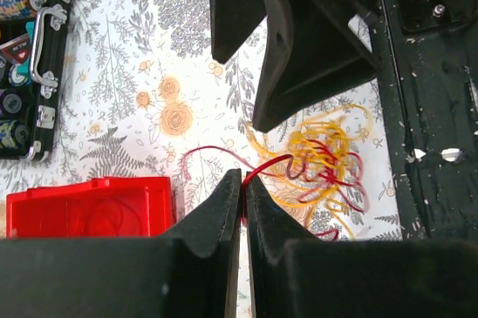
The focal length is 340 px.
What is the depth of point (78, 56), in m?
0.478
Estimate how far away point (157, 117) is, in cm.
42.7
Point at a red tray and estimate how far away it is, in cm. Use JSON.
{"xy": [109, 206], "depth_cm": 42.7}
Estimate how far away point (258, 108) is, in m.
0.194
